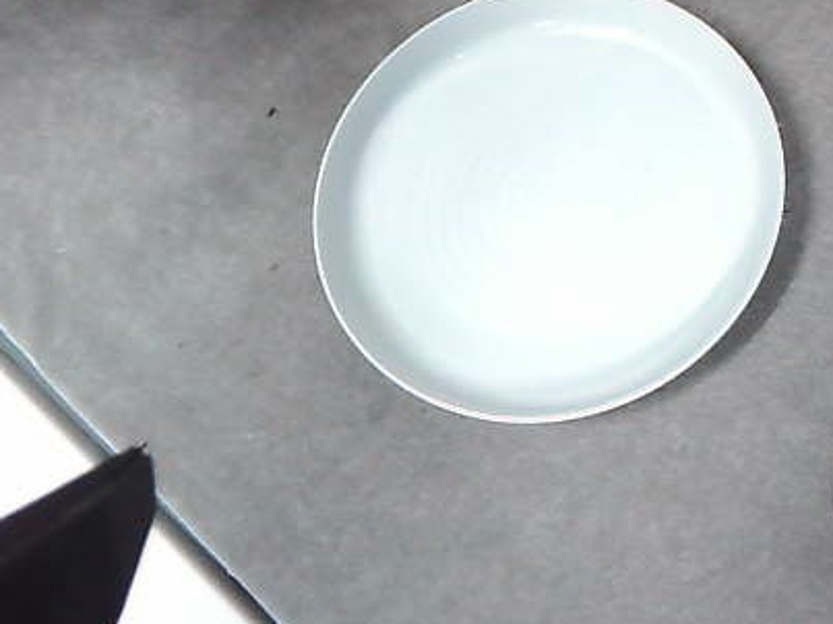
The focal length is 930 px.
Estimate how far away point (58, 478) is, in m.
0.389
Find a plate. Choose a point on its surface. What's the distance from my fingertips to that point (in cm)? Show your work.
Where the fingertips would meet: at (503, 475), depth ≈ 12.3 cm
Plate: at (550, 191), depth ≈ 37.5 cm
Forward = object depth − fingertip depth = 37.5 − 12.3 = 25.2 cm
Right of the fingertips ≈ 2.1 cm
Down from the fingertips ≈ -5.4 cm
Straight-line distance = √(forward² + right² + down²) = √(25.2² + 2.1² + (-5.4)²) = 25.9 cm
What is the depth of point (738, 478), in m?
0.323
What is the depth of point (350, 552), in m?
0.348
